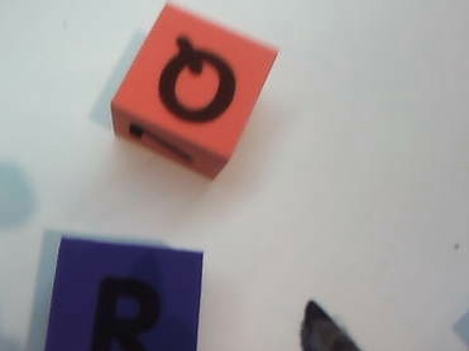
left or right of the gripper, the orange block located at (183, 102)?
A. right
B. left
=> A.
Determine if the end effector, advanced 200 mm along its pointing direction, would still be short of the orange block located at (183, 102).
A. Yes
B. No
=> B.
If the gripper moves 200 mm in the direction it points, is it still short of the blue block located at (124, 302), or not?
A. No
B. Yes
=> A.
